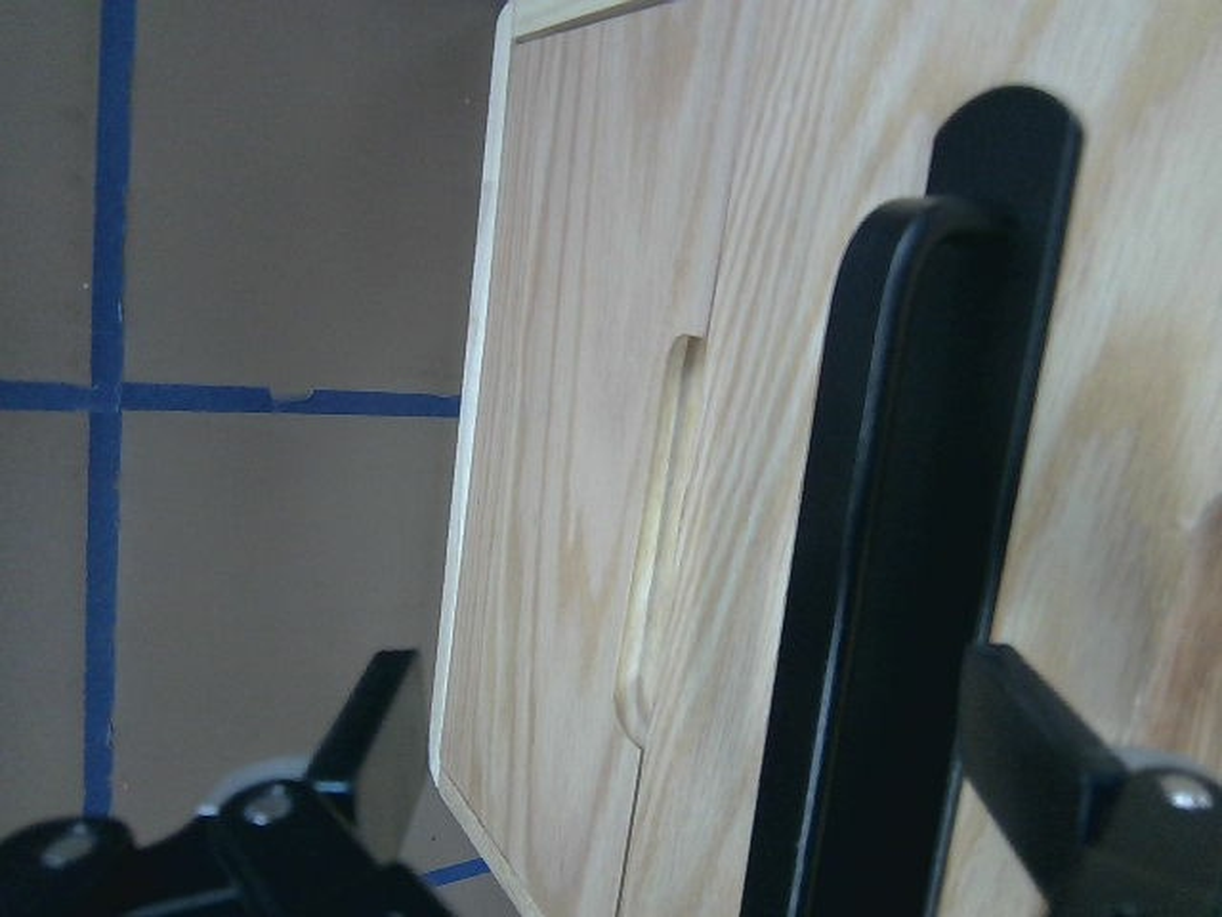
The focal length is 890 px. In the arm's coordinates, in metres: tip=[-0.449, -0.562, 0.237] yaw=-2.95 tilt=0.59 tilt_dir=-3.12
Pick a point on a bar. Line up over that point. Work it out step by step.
Bar: at (858, 575)
Spot straight below the gripper: (335, 410)
Gap right in the picture: about 0.022 m
Gap up in the picture: about 0.019 m, ignoring height (the point only appears below the landing spot because of the viewpoint)
Picture right, in the arm's axes = (cos(yaw), sin(yaw)) = (cos(-2.95), sin(-2.95)) = (-0.982, -0.190)
Picture up, in the arm's axes = (-sin(yaw), cos(yaw)) = (0.190, -0.982)
Move = gap right * picture right + gap up * picture up = 0.022 * (-0.982, -0.190) + 0.019 * (0.190, -0.982) = (-0.018, -0.023) m
New position = tip + move = (-0.449, -0.562) + (-0.018, -0.023) = (-0.467, -0.585) m
Length of the move = sqrt((-0.018)^2 + (-0.023)^2) = 0.029 m
Lined up already (within 0.02 m)? 0.029 >= 0.02, so no
